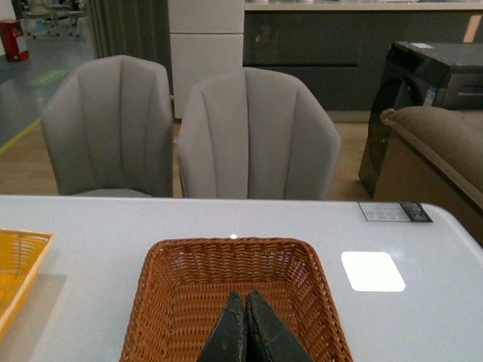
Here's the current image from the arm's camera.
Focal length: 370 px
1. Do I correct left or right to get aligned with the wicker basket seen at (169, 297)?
left
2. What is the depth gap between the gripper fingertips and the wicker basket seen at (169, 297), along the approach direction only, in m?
0.326 m
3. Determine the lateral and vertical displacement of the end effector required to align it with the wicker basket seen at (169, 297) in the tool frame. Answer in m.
0.075 m to the left, 0.296 m down
